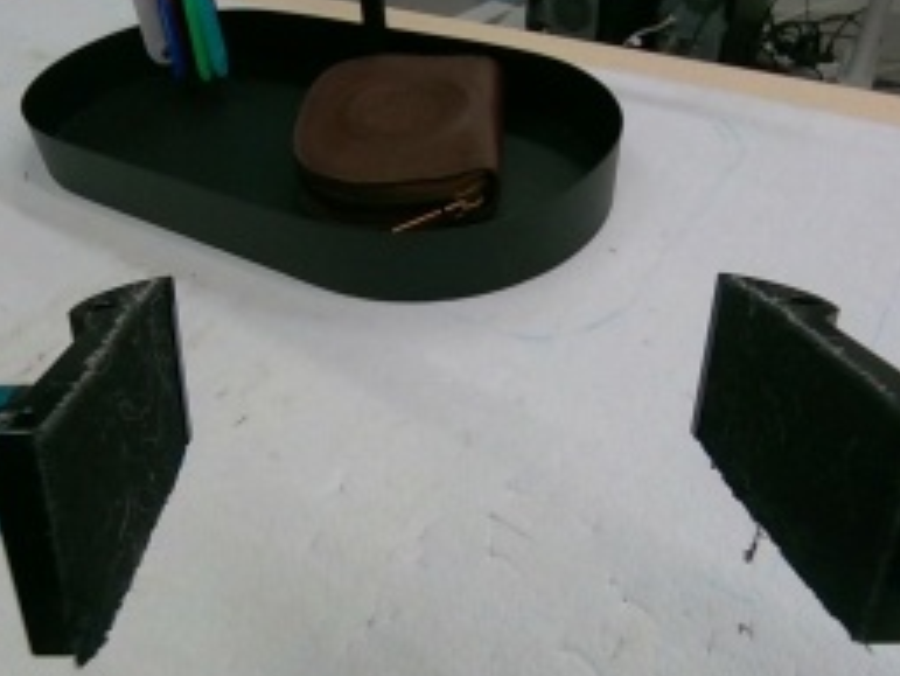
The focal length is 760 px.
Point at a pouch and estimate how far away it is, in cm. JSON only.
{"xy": [400, 113], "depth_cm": 30.9}
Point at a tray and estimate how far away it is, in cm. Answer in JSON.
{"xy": [166, 148], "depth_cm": 37.4}
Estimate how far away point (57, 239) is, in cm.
32.4
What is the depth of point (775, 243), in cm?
27.1
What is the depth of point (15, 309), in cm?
29.1
